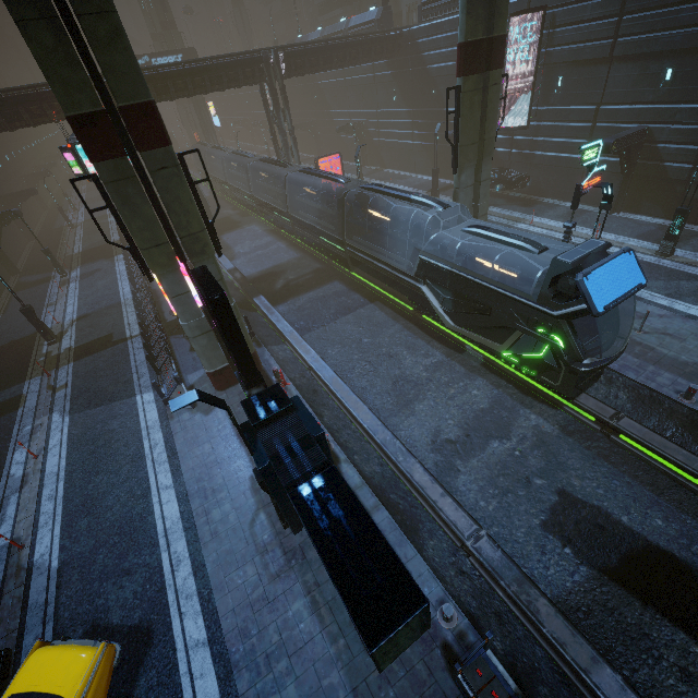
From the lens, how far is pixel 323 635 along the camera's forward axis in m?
8.17

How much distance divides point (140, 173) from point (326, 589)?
1291 cm

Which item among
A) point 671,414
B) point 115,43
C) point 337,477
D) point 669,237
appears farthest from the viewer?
point 669,237

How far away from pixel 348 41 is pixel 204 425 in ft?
110

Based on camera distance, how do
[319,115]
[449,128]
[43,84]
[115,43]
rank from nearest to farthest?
[115,43] → [43,84] → [449,128] → [319,115]

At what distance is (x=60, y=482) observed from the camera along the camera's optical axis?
12.8 metres

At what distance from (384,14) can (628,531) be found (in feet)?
148

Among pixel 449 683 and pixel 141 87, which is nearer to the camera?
pixel 449 683

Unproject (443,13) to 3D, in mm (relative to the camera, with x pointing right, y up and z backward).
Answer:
(7632, 27131, -28234)

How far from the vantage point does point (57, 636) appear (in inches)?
353

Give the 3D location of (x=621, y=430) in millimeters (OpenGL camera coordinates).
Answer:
(9009, -2690, -11555)

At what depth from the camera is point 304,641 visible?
8.13 meters

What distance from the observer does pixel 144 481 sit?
12242 mm

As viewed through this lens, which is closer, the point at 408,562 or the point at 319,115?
the point at 408,562

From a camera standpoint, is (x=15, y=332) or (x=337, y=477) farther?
(x=15, y=332)

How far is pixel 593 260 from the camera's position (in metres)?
10.4

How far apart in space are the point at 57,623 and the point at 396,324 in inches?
655

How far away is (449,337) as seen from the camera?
1733 centimetres

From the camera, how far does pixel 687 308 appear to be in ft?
49.4

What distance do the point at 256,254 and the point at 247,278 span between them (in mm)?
5955

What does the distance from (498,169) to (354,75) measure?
2348cm

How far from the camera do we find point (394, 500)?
11188 millimetres

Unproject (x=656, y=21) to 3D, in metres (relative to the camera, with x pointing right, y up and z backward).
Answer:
(16.05, 17.14, -18.25)
